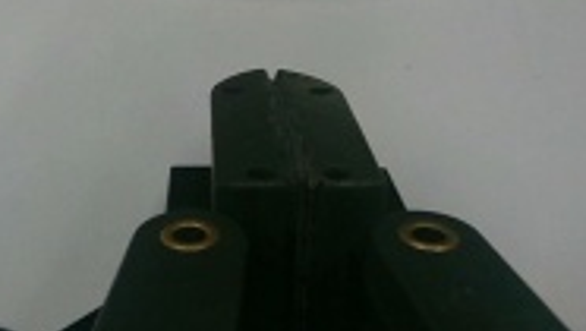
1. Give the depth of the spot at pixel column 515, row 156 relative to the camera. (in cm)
About 13.2 cm from the camera.
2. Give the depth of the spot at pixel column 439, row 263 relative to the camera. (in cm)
It's roughly 7.3 cm from the lens.
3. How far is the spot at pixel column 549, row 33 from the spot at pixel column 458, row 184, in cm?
It comes to 4.1 cm.
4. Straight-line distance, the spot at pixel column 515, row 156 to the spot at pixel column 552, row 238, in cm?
Best guess: 1.7 cm.
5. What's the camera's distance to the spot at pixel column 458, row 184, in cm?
The depth is 12.9 cm.
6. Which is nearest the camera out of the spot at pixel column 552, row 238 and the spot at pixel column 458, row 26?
It looks like the spot at pixel column 552, row 238 is nearer.
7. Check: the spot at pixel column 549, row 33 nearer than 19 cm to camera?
Yes
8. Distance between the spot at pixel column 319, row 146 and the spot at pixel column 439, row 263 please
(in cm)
Close to 2.2 cm.
